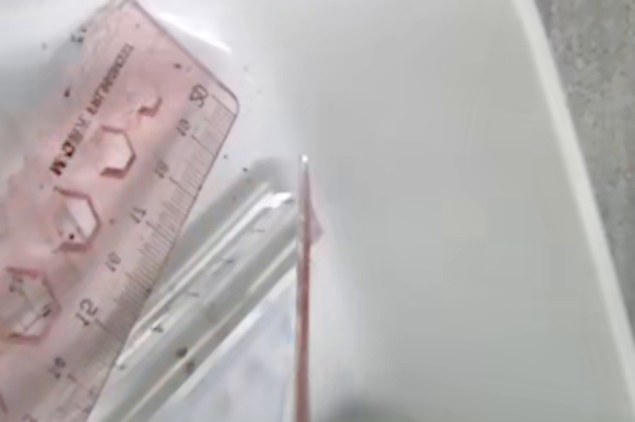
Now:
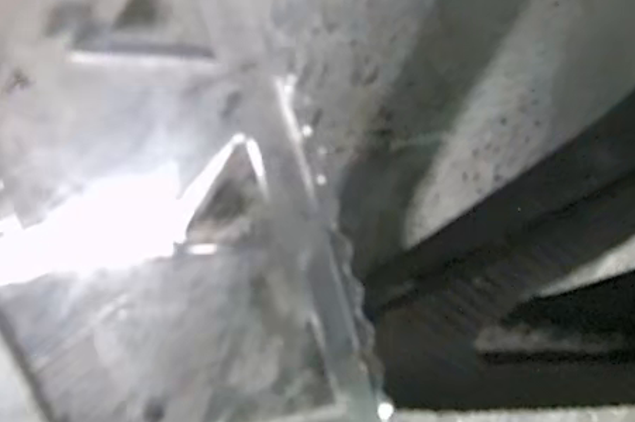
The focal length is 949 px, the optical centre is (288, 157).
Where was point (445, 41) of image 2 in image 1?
out of view
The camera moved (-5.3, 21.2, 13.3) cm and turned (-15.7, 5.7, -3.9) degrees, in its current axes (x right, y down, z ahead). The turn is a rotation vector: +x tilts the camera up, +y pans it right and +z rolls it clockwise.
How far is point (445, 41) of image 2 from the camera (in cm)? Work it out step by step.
Same point in image 1: out of view, so can't triangulate
Depth: about 11.2 cm
